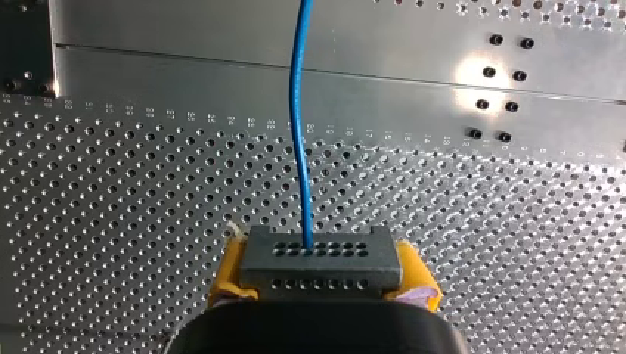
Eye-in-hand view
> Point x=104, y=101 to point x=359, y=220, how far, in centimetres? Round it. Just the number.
28
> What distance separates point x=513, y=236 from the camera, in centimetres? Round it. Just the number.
49
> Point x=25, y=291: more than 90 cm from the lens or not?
no
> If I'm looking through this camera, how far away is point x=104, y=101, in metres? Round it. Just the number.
0.44
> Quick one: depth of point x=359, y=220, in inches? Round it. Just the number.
19
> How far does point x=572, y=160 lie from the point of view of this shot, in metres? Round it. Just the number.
0.46
